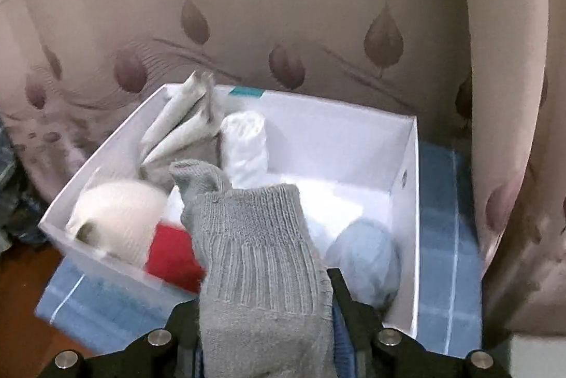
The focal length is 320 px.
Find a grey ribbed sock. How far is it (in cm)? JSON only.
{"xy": [267, 288], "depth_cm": 9.4}
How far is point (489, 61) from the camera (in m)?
0.215
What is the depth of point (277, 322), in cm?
8.7
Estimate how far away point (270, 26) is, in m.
0.391
